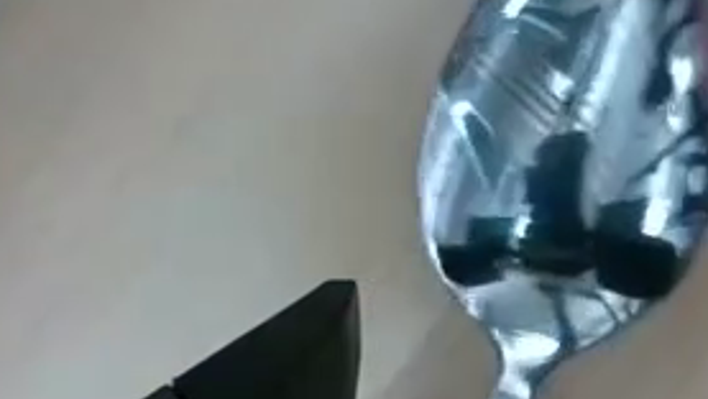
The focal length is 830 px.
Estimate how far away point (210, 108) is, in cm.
12.4
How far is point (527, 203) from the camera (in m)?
0.104
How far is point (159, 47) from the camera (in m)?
0.123
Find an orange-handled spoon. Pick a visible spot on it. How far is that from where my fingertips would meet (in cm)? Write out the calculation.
Where the fingertips would meet: pixel (542, 318), depth ≈ 11.0 cm
Orange-handled spoon: pixel (573, 90), depth ≈ 10.1 cm
Ahead = object depth - fingertip depth = 10.1 - 11.0 = -0.9 cm
Right of the fingertips ≈ 0.3 cm
Down from the fingertips ≈ -2.9 cm
Straight-line distance = sqrt(ahead^2 + right^2 + down^2) = sqrt((-0.9)^2 + 0.3^2 + (-2.9)^2) = 3.1 cm
